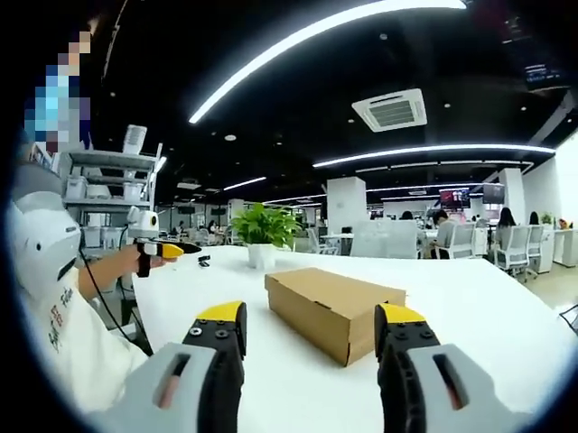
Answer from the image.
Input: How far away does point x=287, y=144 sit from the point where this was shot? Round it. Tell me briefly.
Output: The camera sees point x=287, y=144 at a depth of 366 centimeters.
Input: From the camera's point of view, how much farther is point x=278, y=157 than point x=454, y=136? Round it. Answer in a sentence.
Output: Subtracting the depth of point x=454, y=136 from that of point x=278, y=157 gives 163 centimeters.
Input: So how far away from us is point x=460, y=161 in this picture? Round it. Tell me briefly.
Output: Measured from the camera, point x=460, y=161 is 373 centimeters away.
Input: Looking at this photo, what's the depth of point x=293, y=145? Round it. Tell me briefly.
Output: Looking through the camera, point x=293, y=145 is about 369 centimeters away.
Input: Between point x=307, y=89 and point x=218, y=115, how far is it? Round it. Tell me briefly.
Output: The Euclidean distance from point x=218, y=115 to point x=307, y=89 measures 149 centimeters.
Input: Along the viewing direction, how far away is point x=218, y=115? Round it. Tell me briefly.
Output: The scene depth at point x=218, y=115 is 250 centimeters.
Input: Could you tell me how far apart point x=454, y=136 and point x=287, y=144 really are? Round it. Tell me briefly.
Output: The distance from point x=454, y=136 to point x=287, y=144 is 350 centimeters.
